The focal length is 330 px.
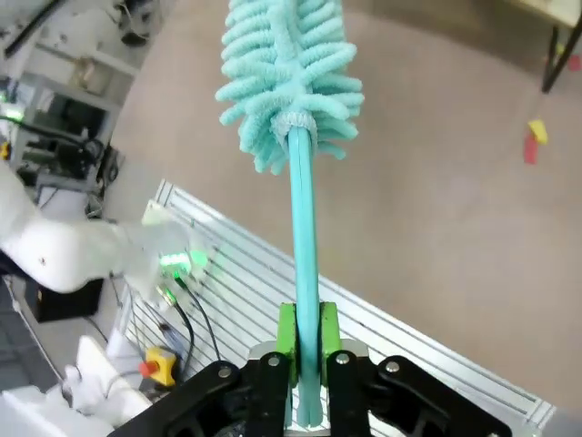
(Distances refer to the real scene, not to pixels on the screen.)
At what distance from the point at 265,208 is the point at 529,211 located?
39.8cm

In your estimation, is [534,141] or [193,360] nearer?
[534,141]

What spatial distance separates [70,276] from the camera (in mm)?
463

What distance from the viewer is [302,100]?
0.449 ft

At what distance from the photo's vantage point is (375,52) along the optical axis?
0.448 meters

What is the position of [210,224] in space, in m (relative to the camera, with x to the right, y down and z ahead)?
(-0.160, -0.007, 0.740)

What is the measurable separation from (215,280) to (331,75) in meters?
0.626

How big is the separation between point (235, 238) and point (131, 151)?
328 mm

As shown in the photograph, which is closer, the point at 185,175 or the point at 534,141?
the point at 534,141

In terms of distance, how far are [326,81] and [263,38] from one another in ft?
0.118

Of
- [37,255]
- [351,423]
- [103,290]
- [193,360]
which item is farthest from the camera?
[103,290]

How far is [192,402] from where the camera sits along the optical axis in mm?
86

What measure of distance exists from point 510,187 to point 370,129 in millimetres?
214

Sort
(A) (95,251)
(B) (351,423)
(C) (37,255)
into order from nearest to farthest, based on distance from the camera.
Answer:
(B) (351,423) < (C) (37,255) < (A) (95,251)

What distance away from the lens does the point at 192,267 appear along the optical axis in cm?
75.7

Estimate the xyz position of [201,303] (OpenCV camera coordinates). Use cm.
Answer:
(-18.2, 17.3, 73.2)

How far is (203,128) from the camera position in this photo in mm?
607

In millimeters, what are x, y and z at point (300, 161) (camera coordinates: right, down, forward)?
(8, -27, 135)

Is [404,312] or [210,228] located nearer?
[404,312]

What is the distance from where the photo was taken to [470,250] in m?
0.387

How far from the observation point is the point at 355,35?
46.2 centimetres

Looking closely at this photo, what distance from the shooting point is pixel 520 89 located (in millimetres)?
345

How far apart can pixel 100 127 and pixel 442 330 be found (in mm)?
2607
